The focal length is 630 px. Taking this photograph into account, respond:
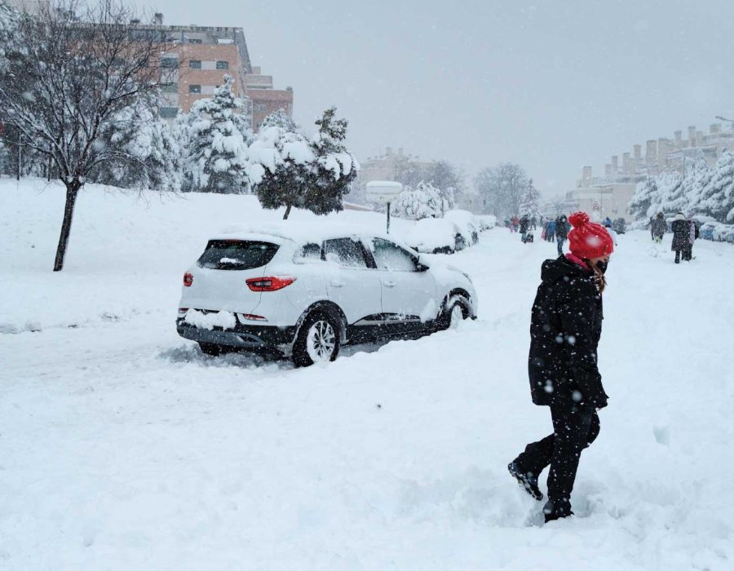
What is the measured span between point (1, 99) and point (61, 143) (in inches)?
68.5

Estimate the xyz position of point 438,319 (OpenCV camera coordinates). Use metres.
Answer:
(1.04, 0.49, 9.20)

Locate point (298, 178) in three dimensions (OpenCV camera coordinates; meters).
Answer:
(-3.15, -4.90, 28.84)

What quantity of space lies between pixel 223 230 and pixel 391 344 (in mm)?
2558

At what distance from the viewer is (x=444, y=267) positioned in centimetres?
960

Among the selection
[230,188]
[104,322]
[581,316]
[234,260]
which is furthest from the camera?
[230,188]

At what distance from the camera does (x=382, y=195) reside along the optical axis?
73.8ft

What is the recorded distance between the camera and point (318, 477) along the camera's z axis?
4.30 metres

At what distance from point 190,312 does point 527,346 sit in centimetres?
419

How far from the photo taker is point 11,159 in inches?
1305

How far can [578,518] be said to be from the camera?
361 cm

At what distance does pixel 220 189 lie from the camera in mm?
46719

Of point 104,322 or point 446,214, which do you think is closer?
point 104,322

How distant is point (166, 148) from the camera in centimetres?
4428

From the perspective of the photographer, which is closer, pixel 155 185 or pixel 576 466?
pixel 576 466

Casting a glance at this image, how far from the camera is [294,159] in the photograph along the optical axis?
1127 inches

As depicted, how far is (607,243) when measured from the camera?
3426mm

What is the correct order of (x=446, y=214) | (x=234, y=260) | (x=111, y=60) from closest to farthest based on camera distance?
(x=234, y=260), (x=111, y=60), (x=446, y=214)

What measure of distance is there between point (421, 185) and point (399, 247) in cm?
5650

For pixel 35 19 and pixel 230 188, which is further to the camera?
pixel 230 188

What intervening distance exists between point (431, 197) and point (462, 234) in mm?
28911

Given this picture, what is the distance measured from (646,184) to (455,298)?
7759 cm

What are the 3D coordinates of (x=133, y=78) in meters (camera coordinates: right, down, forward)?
(-6.61, -5.84, 17.84)
